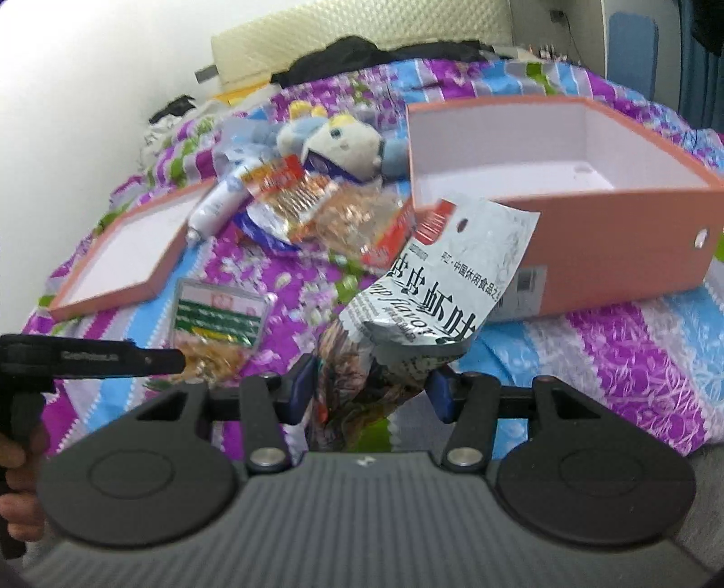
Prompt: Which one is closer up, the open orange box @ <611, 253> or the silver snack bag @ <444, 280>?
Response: The silver snack bag.

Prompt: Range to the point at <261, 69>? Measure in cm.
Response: 167.8 cm.

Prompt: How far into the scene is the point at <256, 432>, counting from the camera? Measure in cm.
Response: 6.4 cm.

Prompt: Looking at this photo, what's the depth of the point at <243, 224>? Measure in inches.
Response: 16.9 in.

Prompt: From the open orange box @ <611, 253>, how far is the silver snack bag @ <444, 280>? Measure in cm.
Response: 17.9 cm.

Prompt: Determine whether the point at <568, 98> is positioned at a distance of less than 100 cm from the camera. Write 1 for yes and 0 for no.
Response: 1

